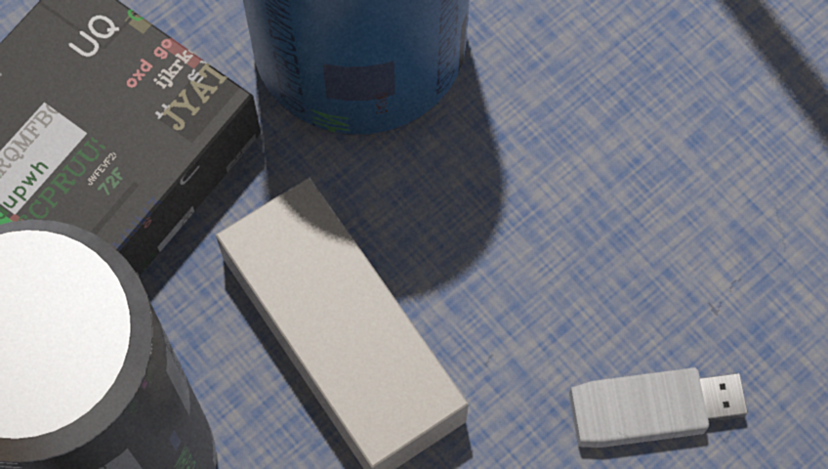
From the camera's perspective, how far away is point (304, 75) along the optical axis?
47.1 centimetres

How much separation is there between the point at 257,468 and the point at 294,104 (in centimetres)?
10.8

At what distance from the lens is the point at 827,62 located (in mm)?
516

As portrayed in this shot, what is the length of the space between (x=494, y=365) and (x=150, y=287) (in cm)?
10.4

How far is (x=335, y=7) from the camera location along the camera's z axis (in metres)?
0.42

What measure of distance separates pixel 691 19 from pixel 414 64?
10.4 cm

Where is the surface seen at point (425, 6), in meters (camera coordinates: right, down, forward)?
(0.003, -0.060, 0.438)

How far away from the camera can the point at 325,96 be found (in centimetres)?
47.9

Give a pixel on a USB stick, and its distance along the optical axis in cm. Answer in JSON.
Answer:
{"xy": [653, 406], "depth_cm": 47.1}

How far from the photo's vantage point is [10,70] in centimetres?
48.2

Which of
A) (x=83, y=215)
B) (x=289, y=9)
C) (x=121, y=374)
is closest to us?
(x=121, y=374)

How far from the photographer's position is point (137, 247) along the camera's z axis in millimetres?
475

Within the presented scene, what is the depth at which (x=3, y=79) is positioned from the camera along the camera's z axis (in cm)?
48.1

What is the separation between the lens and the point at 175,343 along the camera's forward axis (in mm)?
485

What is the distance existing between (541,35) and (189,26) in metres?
0.11

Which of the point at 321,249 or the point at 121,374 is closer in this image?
the point at 121,374

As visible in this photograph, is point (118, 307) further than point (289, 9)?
No

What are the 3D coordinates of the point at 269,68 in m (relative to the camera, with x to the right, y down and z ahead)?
(-0.042, -0.048, 0.487)
